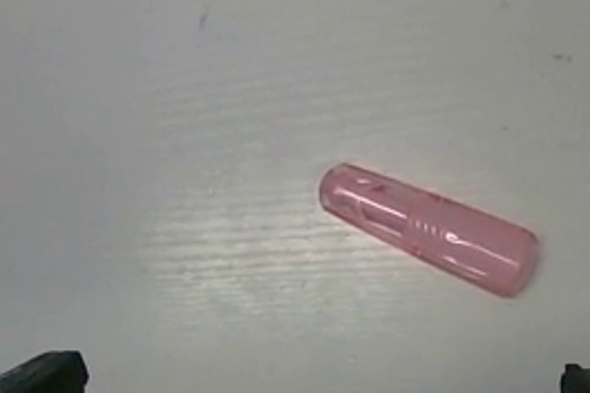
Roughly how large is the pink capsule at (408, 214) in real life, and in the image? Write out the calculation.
Actual size: about 8.6 cm
Edges: (326, 177), (533, 272)
Size in the image = sqrt((533 - 326)^2 + (272 - 177)^2) = 228 px
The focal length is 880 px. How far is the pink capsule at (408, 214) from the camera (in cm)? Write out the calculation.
Depth = focal length * actual size / size in the image = 880 * 8.6 / 228 = 33.2 cm
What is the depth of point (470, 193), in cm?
33.7
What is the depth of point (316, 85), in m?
0.35
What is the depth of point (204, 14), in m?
0.35
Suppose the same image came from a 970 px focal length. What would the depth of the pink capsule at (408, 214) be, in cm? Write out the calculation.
Depth = focal length * actual size / size in the image = 970 * 8.6 / 228 = 36.6 cm
